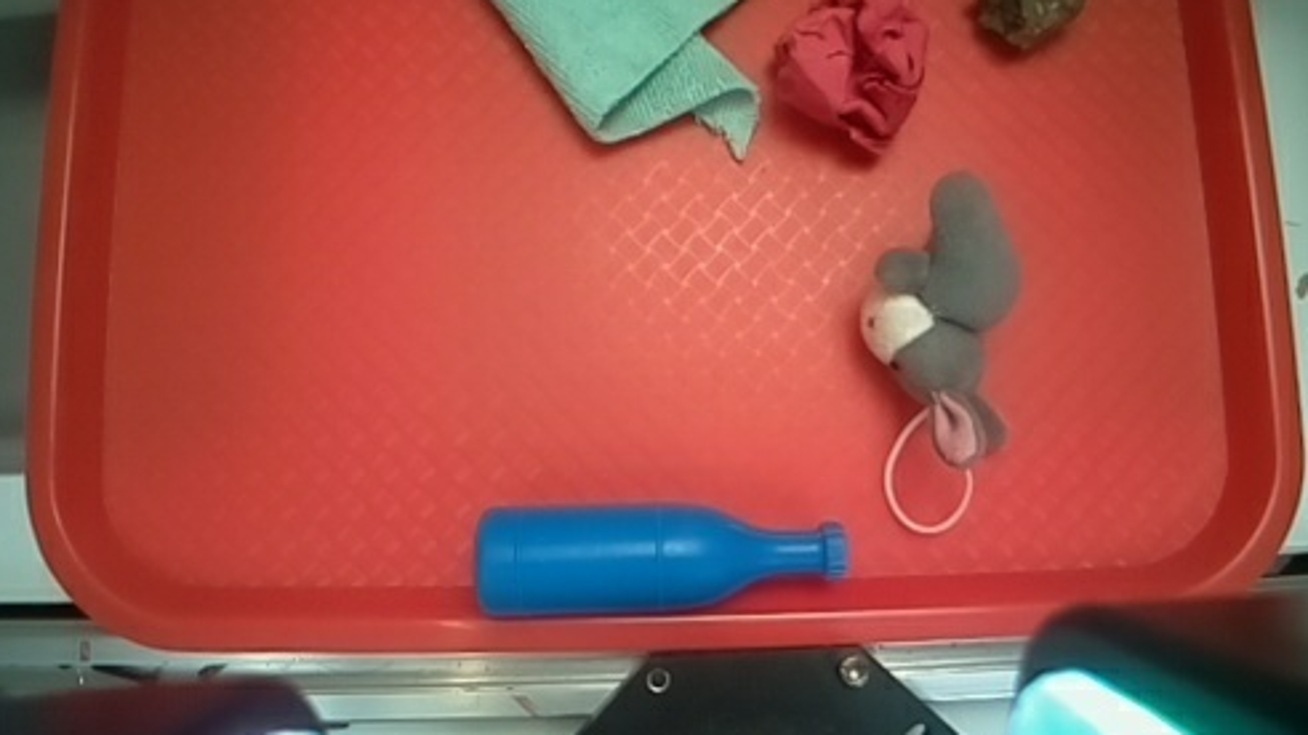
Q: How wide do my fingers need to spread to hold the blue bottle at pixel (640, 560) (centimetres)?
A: 3.0
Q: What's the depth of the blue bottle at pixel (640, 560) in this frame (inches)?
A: 9.9
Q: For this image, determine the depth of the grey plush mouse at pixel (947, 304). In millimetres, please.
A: 259
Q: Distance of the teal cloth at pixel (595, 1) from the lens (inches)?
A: 11.6
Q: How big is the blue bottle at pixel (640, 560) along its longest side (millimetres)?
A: 108
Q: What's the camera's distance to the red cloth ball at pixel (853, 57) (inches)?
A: 10.6
